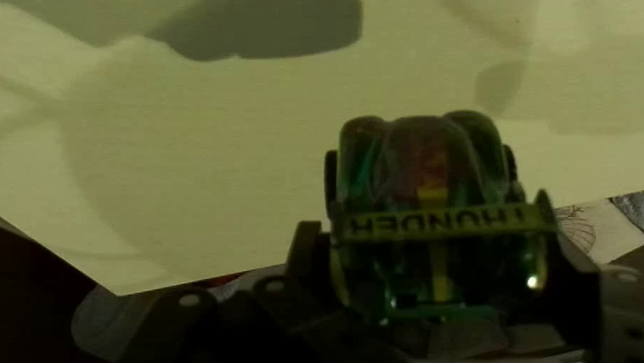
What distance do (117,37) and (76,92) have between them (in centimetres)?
3.6

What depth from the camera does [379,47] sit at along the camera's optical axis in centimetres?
20.7

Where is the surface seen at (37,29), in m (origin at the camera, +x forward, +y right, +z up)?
(0.186, -0.100, 0.054)

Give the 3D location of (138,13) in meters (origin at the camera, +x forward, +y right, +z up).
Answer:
(0.184, -0.064, 0.059)

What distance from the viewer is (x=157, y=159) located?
0.824 feet

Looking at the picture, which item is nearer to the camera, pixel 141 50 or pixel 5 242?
pixel 141 50

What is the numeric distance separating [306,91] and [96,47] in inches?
3.26

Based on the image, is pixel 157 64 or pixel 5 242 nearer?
pixel 157 64

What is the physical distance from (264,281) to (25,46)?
5.40 inches

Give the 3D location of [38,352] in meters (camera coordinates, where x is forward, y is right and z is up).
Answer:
(1.745, -0.948, -0.570)

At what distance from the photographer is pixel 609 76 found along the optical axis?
23.5 centimetres

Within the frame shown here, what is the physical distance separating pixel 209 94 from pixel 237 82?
0.045 ft

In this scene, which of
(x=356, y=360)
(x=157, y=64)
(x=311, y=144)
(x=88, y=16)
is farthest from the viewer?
(x=311, y=144)

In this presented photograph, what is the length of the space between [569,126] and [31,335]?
192.4 cm

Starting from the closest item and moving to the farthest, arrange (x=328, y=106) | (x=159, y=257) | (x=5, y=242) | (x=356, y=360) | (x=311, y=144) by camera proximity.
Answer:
(x=356, y=360), (x=328, y=106), (x=311, y=144), (x=159, y=257), (x=5, y=242)

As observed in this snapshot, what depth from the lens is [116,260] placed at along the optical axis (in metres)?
0.329

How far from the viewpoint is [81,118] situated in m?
0.224

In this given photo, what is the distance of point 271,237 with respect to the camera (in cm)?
32.6

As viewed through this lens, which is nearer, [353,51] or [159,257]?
[353,51]

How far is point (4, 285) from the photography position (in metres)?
1.755

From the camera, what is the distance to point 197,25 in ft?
0.623

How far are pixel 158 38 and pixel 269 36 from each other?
0.134ft

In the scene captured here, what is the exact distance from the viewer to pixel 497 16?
20.1 centimetres
